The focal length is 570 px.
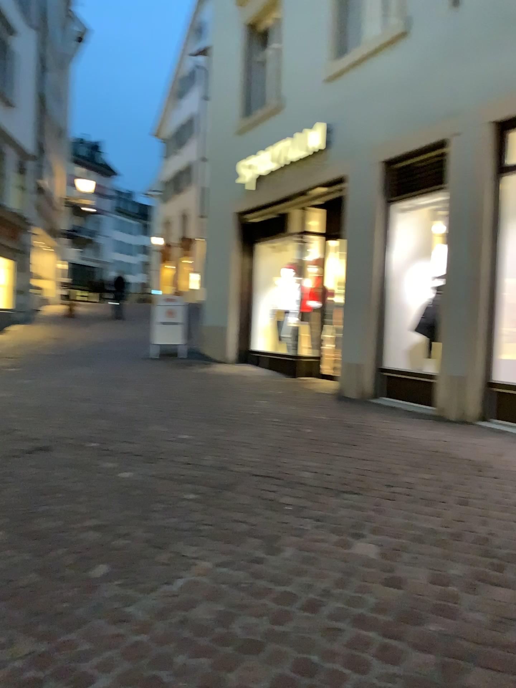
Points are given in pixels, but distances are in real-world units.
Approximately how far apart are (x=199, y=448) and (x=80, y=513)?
4.19ft

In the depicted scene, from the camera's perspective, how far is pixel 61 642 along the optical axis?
2.06 metres

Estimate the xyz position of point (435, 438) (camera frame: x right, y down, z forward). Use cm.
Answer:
(140, 80, 448)

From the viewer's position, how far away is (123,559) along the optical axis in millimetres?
2643

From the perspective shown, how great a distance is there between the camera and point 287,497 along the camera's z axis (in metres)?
3.31

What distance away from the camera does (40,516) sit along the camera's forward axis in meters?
3.18

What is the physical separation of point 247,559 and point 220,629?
0.52 metres

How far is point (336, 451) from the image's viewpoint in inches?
163

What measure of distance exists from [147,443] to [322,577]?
2396mm

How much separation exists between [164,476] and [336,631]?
6.31 feet

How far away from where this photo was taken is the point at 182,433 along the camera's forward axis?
480cm

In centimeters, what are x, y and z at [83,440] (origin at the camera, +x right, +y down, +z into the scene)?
(-141, 85, 464)

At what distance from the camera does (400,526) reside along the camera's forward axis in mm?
2855

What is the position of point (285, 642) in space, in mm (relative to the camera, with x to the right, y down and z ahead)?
(98, 1077, 2010)

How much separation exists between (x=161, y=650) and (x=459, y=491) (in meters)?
1.98

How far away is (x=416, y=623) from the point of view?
2.08m

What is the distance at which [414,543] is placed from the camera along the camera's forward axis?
106 inches
